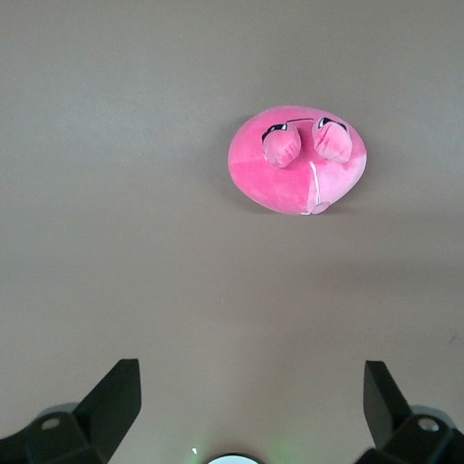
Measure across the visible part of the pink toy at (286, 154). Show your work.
Real size ≈ 17.2 cm
Edges: (239, 130), (351, 187)
Size in pixels = sqrt((351 - 239)^2 + (187 - 130)^2) = 126 px
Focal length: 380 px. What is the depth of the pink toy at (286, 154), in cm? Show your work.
Distance = focal length * real size / size in pixels = 380 * 17.2 / 126 = 51.9 cm
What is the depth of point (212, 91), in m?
0.585
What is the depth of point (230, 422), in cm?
69.5
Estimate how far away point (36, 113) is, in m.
0.587
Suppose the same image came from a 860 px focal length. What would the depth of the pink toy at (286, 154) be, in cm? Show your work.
Distance = focal length * real size / size in pixels = 860 * 17.2 / 126 = 117.4 cm
